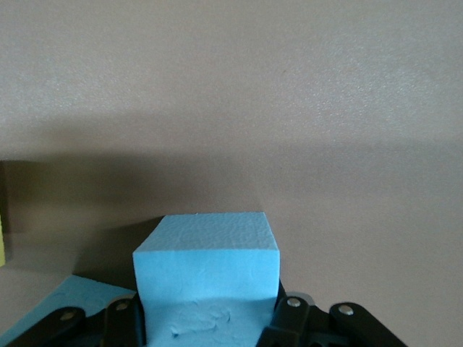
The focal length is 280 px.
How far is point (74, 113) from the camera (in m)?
0.16
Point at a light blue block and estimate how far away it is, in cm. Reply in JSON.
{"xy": [207, 267], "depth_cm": 10.5}
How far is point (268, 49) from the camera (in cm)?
15.5
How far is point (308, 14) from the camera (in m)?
0.15
